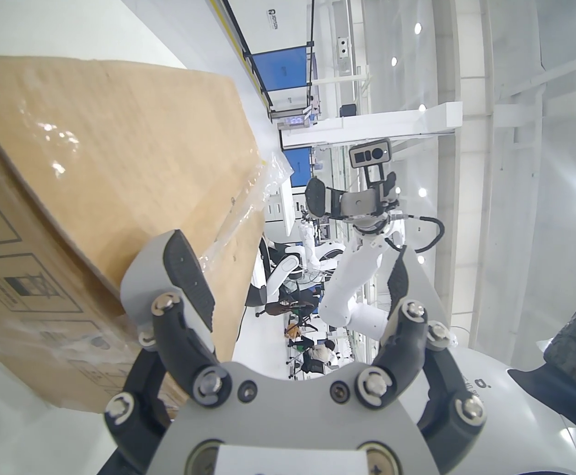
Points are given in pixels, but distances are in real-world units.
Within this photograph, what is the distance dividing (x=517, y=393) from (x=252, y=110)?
4.430 meters

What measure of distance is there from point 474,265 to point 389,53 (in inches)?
242.89

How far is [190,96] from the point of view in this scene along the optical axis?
0.552 feet

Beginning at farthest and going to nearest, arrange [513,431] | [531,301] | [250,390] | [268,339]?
[531,301]
[268,339]
[513,431]
[250,390]

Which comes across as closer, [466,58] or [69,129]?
[69,129]

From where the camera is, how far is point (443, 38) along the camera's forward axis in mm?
4765

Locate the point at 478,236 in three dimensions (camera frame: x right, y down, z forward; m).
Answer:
(5.047, -0.029, 5.489)

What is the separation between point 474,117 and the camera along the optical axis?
494.3cm

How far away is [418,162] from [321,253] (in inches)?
221.44

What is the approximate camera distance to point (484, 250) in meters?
5.498

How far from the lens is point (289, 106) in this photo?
563.7 cm

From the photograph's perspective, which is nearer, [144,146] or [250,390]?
[250,390]

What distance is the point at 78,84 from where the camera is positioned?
0.254 feet

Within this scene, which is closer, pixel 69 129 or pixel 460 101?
pixel 69 129

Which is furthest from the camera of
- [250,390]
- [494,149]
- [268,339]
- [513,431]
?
[494,149]

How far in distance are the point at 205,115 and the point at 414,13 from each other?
7730mm

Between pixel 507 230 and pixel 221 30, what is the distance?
22.623ft

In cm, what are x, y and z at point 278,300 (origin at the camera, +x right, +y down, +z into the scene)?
(-13.7, 91.1, 316.6)

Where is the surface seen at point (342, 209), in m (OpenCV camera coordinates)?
(0.085, -0.044, 0.336)

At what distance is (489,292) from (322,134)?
6186 millimetres

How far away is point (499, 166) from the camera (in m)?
4.953

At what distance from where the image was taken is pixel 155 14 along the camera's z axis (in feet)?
4.306

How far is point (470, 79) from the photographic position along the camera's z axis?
4.711m
